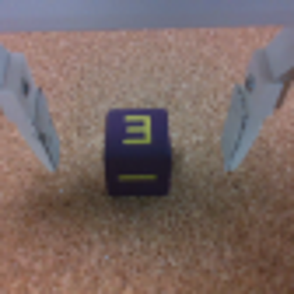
Q: To pick up the purple block, how wide is it across (cm)?
A: 3.1 centimeters.
Q: Report the longest visible dimension of the purple block. I need it in cm.
A: 4.6 centimeters.
Q: the depth at the purple block (cm)?
A: 18.4 centimeters.
